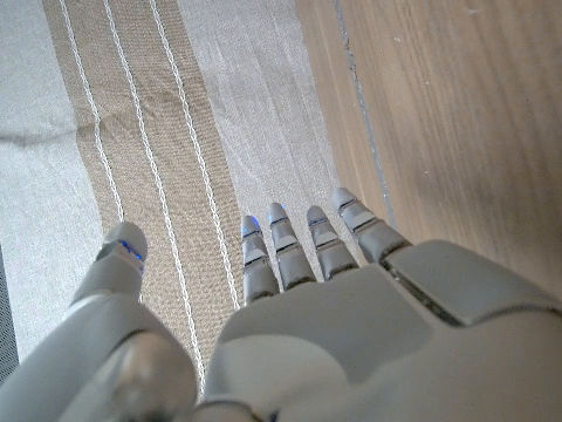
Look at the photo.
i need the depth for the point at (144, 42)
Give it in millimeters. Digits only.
589
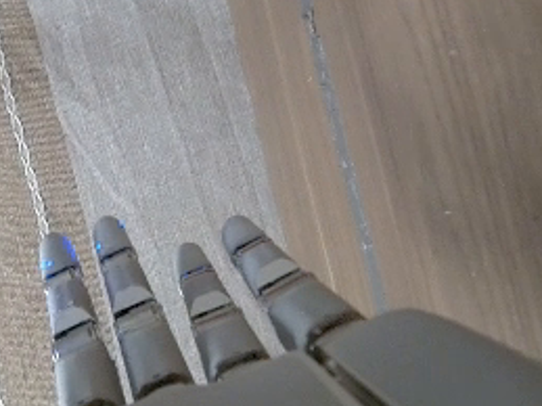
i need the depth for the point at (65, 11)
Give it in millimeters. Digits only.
562
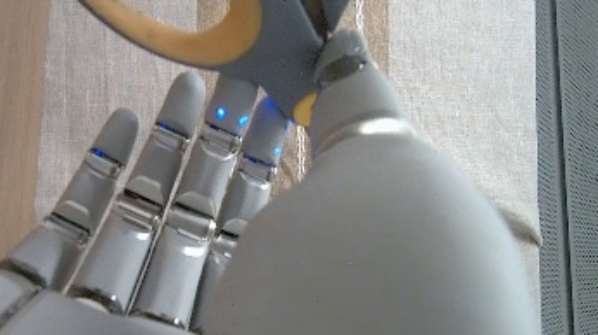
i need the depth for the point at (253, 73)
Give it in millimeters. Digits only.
119
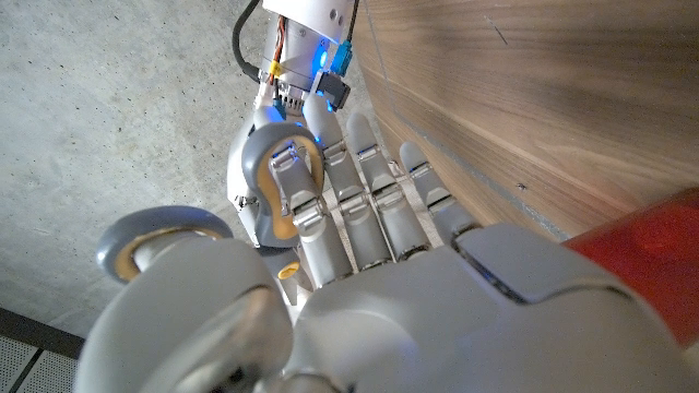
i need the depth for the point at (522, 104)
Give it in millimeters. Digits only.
247
